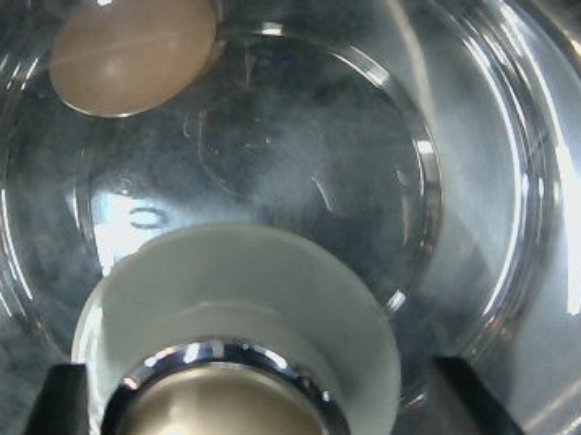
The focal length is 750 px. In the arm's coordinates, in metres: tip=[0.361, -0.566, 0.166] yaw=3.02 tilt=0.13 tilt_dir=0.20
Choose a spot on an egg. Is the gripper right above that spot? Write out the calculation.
Egg: at (127, 52)
Spot straight below the gripper: (255, 393)
Offset right in the picture ~ -0.046 m
Offset up in the picture ~ 0.069 m
Picture right, in the arm's axes = (cos(yaw), sin(yaw)) = (cos(3.02), sin(3.02)) = (-0.993, 0.121)
Picture up, in the arm's axes = (-sin(yaw), cos(yaw)) = (-0.121, -0.993)
Move = offset right * picture right + offset up * picture up = -0.046 * (-0.993, 0.121) + 0.069 * (-0.121, -0.993) = (0.037, -0.074) m
Target = tip + move = (0.361, -0.566) + (0.037, -0.074) = (0.398, -0.640) m
Distance to move = sqrt(0.037**2 + (-0.074)**2) = 0.083 m
Lined up (within 0.02 m)? 0.083 >= 0.02, so no
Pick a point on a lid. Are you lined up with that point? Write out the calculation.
Lid: at (333, 28)
Spot straight below the gripper: (255, 393)
Offset right in the picture ~ 0.021 m
Offset up in the picture ~ 0.075 m
Picture right, in the arm's axes = (cos(yaw), sin(yaw)) = (cos(3.02), sin(3.02)) = (-0.993, 0.121)
Picture up, in the arm's axes = (-sin(yaw), cos(yaw)) = (-0.121, -0.993)
Move = offset right * picture right + offset up * picture up = 0.021 * (-0.993, 0.121) + 0.075 * (-0.121, -0.993) = (-0.030, -0.072) m
Target = tip + move = (0.361, -0.566) + (-0.030, -0.072) = (0.331, -0.638) m
Distance to move = sqrt((-0.030)**2 + (-0.072)**2) = 0.078 m
Lined up (within 0.02 m)? 0.078 >= 0.02, so no
